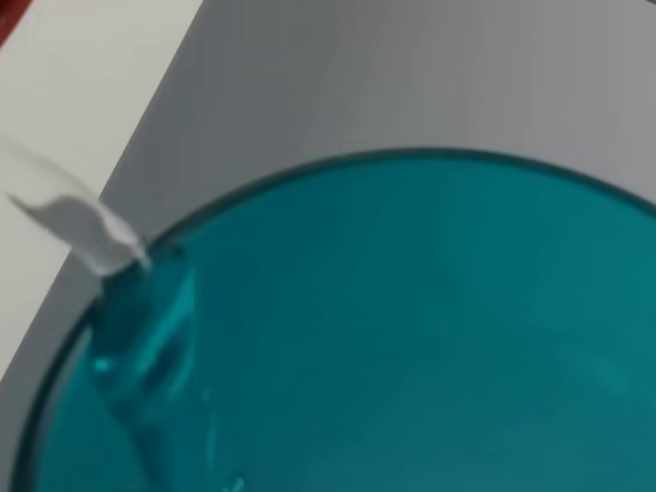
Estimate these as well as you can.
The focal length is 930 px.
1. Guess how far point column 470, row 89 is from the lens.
It's 41.1cm away.
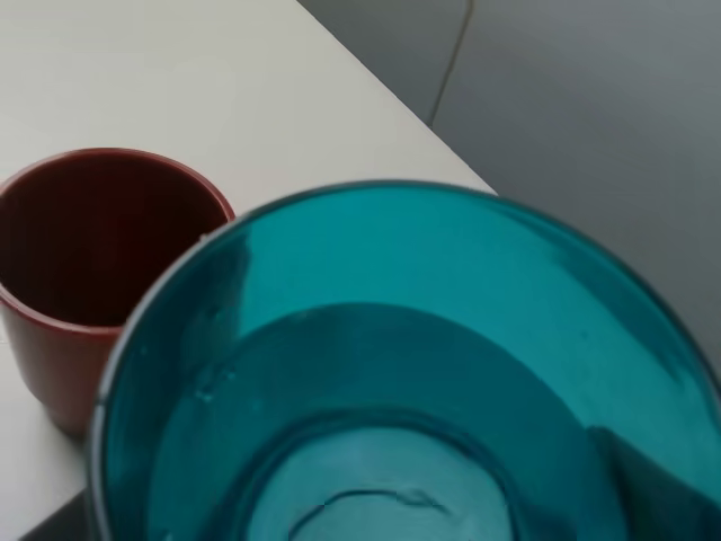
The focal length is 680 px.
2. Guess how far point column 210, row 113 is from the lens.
It's 40.8cm away.
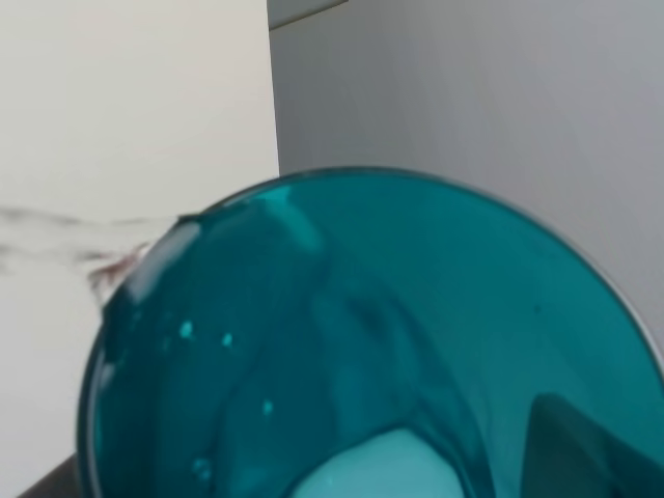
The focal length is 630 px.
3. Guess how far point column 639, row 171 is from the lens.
It's 35.5cm away.
